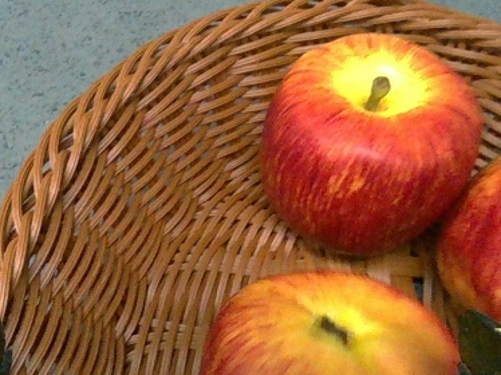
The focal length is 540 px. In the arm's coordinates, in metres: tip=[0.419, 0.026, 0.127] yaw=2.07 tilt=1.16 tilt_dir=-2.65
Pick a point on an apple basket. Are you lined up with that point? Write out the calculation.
Apple basket: at (137, 218)
Spot straight below the gripper: (206, 372)
Offset right in the picture ~ -0.020 m
Offset up in the picture ~ 0.069 m
Picture right, in the arm's axes = (cos(yaw), sin(yaw)) = (cos(2.07), sin(2.07)) = (-0.479, 0.878)
Picture up, in the arm's axes = (-sin(yaw), cos(yaw)) = (-0.878, -0.479)
Move = offset right * picture right + offset up * picture up = -0.020 * (-0.479, 0.878) + 0.069 * (-0.878, -0.479) = (-0.051, -0.051) m
Target = tip + move = (0.419, 0.026) + (-0.051, -0.051) = (0.368, -0.025) m
Length of the move = sqrt((-0.051)**2 + (-0.051)**2) = 0.072 m
Lined up (within 0.02 m)? 0.072 >= 0.02, so no
